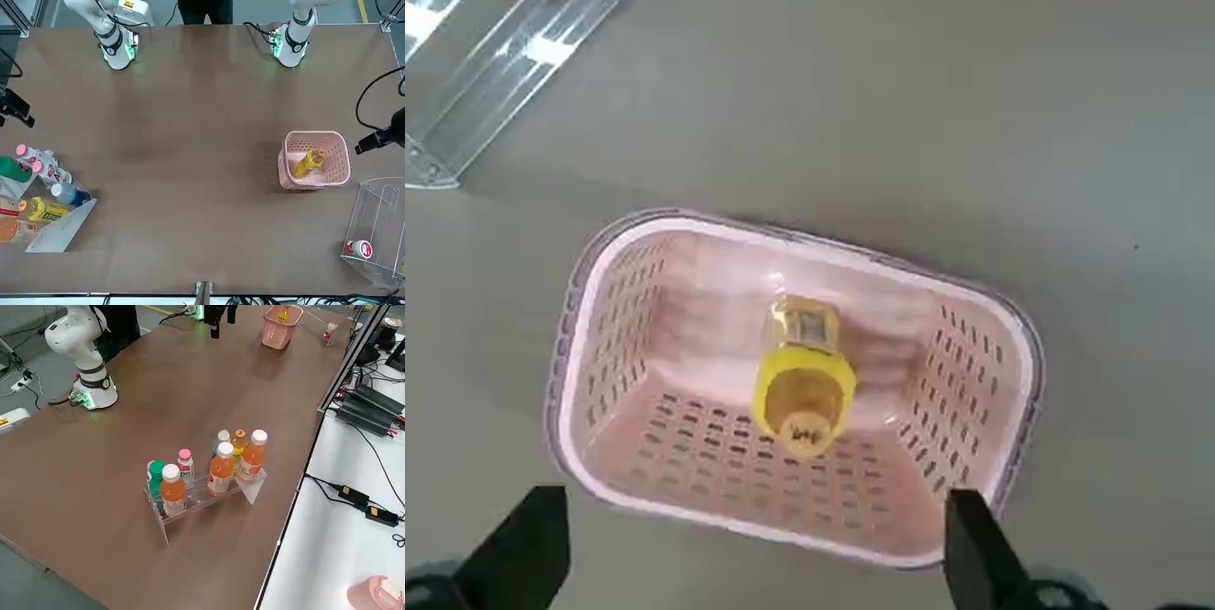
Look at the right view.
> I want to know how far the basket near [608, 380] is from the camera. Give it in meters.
0.459 meters
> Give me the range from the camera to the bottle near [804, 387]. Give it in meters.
0.386 meters
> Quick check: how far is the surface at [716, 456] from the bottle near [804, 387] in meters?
0.125 meters
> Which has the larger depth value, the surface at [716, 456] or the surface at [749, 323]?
the surface at [749, 323]
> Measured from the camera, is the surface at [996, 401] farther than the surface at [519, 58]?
no
